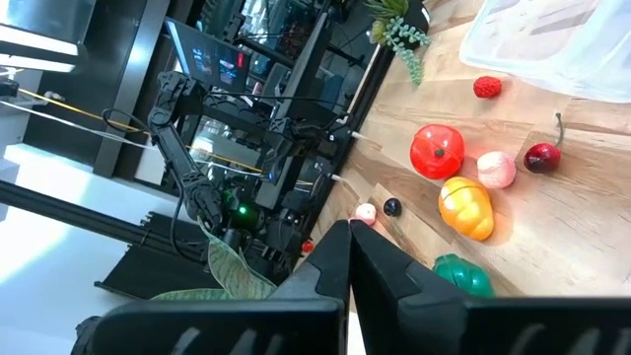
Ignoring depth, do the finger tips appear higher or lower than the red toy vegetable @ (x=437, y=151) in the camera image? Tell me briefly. The finger tips are lower in the camera image.
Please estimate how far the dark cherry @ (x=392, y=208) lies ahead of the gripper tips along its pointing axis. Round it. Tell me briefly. About 29cm along the axis.
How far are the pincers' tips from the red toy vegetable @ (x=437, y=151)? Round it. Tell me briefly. approx 26cm
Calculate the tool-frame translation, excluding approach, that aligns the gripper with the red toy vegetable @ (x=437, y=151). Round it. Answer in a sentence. It's 11cm right and 4cm down in the gripper's frame.
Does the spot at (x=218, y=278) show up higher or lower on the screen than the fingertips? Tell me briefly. In the picture, the spot at (x=218, y=278) appears lower than the fingertips.
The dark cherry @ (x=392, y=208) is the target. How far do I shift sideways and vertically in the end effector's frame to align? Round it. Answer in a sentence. The in-plane displacement from the gripper axis to the dark cherry @ (x=392, y=208) amounts to 8cm right and 13cm down.
